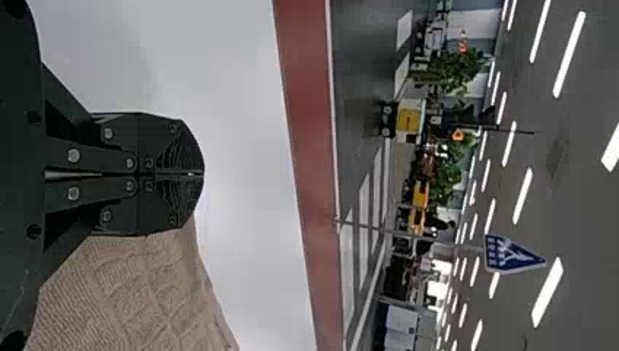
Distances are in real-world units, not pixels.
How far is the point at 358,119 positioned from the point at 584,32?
11.492ft

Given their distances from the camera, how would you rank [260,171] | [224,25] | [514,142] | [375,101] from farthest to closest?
[514,142], [375,101], [260,171], [224,25]

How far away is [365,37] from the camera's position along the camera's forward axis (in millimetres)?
3940

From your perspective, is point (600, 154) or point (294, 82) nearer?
point (294, 82)

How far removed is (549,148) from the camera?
5139 millimetres

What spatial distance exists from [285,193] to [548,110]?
261.11 inches

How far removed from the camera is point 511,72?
8924 millimetres

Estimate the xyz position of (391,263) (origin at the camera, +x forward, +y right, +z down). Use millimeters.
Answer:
(9138, 2383, 2599)

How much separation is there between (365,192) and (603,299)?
9.760 feet

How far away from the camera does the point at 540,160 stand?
546.8cm

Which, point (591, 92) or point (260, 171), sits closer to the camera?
point (260, 171)

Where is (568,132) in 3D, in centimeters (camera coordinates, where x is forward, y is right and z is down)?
(445.1, 368.5, -59.4)

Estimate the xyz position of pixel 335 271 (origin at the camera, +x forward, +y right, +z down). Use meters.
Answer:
(4.123, 0.332, 1.266)

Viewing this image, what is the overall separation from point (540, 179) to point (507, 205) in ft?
6.809

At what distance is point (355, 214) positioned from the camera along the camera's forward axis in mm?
4685

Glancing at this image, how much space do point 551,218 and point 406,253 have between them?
4761mm

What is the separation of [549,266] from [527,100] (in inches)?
164.14

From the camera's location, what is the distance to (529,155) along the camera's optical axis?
6.133m

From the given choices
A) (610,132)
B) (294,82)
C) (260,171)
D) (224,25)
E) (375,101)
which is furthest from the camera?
(375,101)

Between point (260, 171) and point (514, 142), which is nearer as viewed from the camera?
point (260, 171)

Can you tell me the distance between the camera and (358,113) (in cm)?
409.3

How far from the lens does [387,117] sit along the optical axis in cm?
540.8

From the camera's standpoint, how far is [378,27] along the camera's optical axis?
450.6 cm
